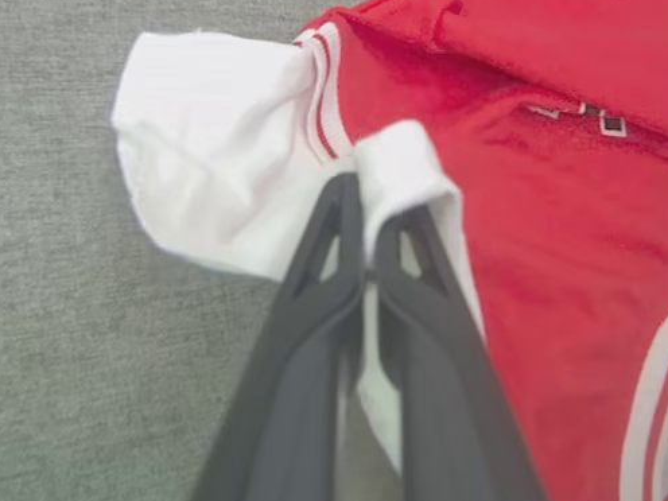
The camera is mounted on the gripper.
**Question:** Distance of the garment near (620, 220) from the lens? Use a full sentence.
**Answer:** From where the picture was taken, the garment near (620, 220) is about 229 millimetres away.

**Question:** Distance of the surface at (57, 447) from the lens? Use a full sentence.
**Answer:** From where the picture was taken, the surface at (57, 447) is about 165 millimetres away.

**Question:** Distance of the surface at (554, 241) from the lens? Use a full sentence.
**Answer:** From where the picture was taken, the surface at (554, 241) is about 216 millimetres away.

**Question:** Distance of the surface at (478, 397) from the lens? Use a full sentence.
**Answer:** From where the picture was taken, the surface at (478, 397) is about 68 millimetres away.

**Question:** Distance of the surface at (0, 276) from the lens? Use a full sentence.
**Answer:** From where the picture was taken, the surface at (0, 276) is about 167 millimetres away.

**Question:** Distance of the surface at (108, 290) from the lens? Use a full sentence.
**Answer:** From where the picture was taken, the surface at (108, 290) is about 175 millimetres away.

**Question:** How far is the surface at (174, 4) from where the picture was taken? Use a full sentence.
**Answer:** The depth of the surface at (174, 4) is 197 millimetres.

